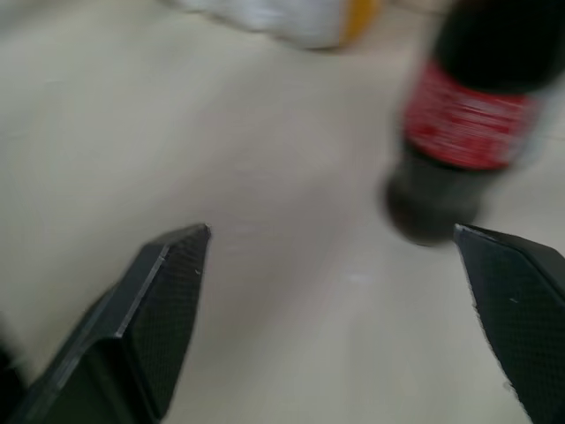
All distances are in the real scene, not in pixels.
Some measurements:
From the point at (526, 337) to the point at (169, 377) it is 2.9 inches.
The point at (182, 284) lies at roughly 3.1 inches from the camera.
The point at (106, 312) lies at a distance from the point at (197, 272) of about 1.2 inches.
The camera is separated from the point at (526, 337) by 2.7 inches.
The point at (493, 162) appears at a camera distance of 5.3 inches.
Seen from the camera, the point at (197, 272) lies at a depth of 3.6 inches.
